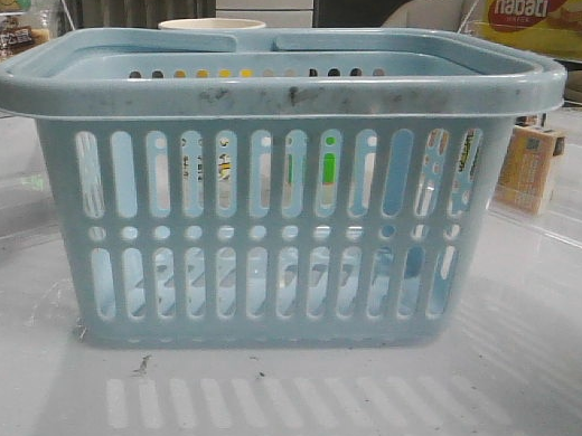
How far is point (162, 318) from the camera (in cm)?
35.4
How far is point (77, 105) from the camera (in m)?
0.270
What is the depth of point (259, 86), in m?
0.268
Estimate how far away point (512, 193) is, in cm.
55.3
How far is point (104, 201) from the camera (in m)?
0.315
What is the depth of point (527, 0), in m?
0.594
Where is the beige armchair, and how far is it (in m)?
(457, 11), 1.629 m
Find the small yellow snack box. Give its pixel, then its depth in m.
(521, 181), 0.543 m
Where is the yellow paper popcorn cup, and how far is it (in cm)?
(199, 22), 68.0 cm
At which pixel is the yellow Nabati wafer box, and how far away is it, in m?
(542, 7), 0.583 m
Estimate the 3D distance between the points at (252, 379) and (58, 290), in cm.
18.2
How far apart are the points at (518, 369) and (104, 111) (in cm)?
29.7
